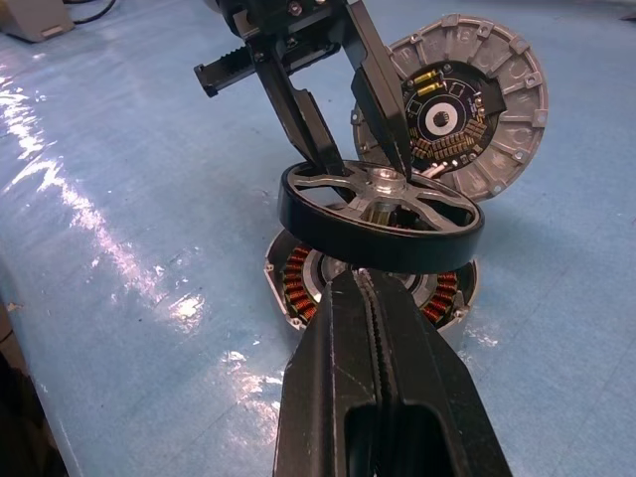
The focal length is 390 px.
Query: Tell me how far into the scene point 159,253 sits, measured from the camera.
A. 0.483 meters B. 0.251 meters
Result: B
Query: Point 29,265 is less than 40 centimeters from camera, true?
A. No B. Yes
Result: B
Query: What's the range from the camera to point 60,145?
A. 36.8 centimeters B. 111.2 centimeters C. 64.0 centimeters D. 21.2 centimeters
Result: A
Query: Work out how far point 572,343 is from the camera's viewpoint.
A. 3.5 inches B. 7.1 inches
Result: B
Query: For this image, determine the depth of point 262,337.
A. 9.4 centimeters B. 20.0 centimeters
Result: B
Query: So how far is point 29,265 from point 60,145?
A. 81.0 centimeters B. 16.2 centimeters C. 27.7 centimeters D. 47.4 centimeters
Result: B
